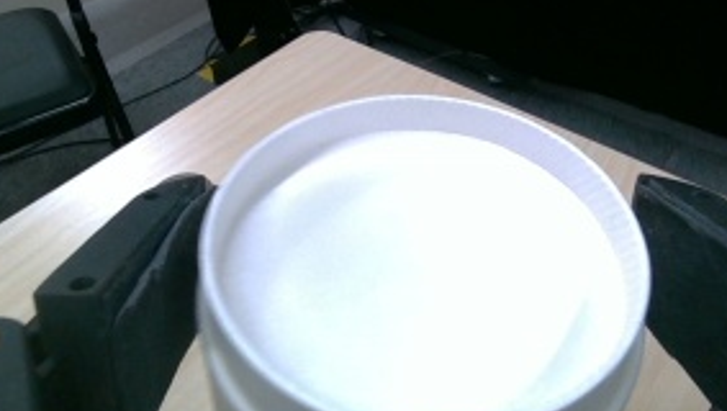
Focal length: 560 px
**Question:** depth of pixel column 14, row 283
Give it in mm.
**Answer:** 373 millimeters

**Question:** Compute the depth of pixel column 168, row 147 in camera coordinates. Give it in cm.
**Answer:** 46.2 centimeters

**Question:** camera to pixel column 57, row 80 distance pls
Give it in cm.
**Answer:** 92.7 centimeters

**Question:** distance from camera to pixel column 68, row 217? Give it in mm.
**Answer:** 413 millimeters

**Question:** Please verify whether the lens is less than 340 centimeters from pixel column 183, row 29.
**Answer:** yep

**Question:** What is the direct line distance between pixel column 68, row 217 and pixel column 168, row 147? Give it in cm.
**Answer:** 9.4 centimeters

